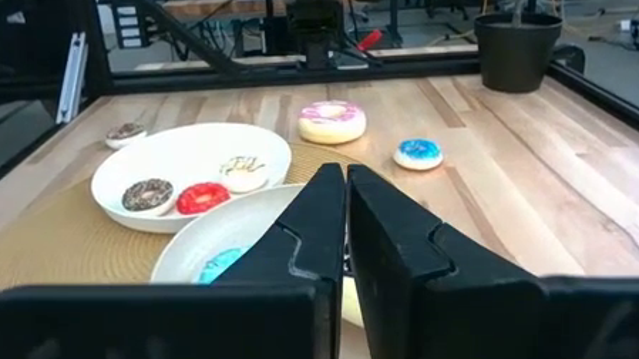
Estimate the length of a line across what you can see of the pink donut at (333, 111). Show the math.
True span ≈ 7.2 cm
Edge pixels: (300, 114), (358, 109)
Span in pixels = √((358 − 300)² + (114 − 109)²) = 58 px
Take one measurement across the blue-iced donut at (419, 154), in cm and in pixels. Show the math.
True span ≈ 4.8 cm
Edge pixels: (394, 154), (441, 154)
Span in pixels = 441 − 394 = 47 px
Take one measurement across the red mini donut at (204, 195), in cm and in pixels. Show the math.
True span ≈ 4.4 cm
Edge pixels: (177, 209), (223, 186)
Span in pixels = √((223 − 177)² + (209 − 186)²) = 51 px
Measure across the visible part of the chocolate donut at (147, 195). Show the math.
True span ≈ 4.5 cm
Edge pixels: (123, 201), (173, 188)
Span in pixels = √((173 − 123)² + (201 − 188)²) = 52 px
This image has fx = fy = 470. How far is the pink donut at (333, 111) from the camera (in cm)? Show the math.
Depth = focal length × true span / span in pixels = 470 × 7.2 / 58 = 58.3 cm
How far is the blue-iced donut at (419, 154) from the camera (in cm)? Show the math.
Depth = focal length × true span / span in pixels = 470 × 4.8 / 47 = 48.0 cm
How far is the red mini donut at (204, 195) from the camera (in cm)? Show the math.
Depth = focal length × true span / span in pixels = 470 × 4.4 / 51 = 40.5 cm
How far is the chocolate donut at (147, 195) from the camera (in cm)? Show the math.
Depth = focal length × true span / span in pixels = 470 × 4.5 / 52 = 40.7 cm
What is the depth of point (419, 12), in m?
4.411
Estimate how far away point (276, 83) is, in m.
0.767
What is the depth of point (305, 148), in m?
0.537
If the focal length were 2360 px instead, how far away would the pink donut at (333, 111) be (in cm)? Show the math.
Depth = focal length × true span / span in pixels = 2360 × 7.2 / 58 = 293.0 cm
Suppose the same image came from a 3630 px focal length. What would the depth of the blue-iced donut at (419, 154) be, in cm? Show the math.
Depth = focal length × true span / span in pixels = 3630 × 4.8 / 47 = 370.7 cm
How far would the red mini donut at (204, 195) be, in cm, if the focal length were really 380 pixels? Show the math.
Depth = focal length × true span / span in pixels = 380 × 4.4 / 51 = 32.8 cm
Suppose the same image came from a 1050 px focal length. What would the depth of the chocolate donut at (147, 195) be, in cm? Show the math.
Depth = focal length × true span / span in pixels = 1050 × 4.5 / 52 = 90.9 cm
